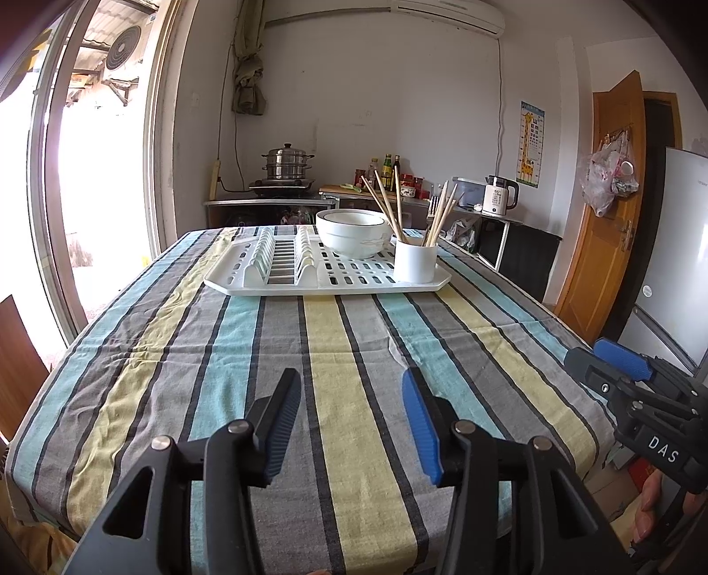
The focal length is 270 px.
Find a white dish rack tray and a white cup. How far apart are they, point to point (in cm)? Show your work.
White dish rack tray: at (266, 264), depth ≈ 42.9 cm
White cup: at (414, 266), depth ≈ 40.2 cm
Difference in the image plane ≈ 23.4 cm
Depth difference = 42.9 - 40.2 = 2.7 cm
Total distance = sqrt(difference in the image plane^2 + depth difference^2) = sqrt(23.4^2 + 2.7^2) = 23.6 cm
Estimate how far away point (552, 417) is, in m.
0.192
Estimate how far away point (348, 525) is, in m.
0.121
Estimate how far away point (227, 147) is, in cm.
134.8
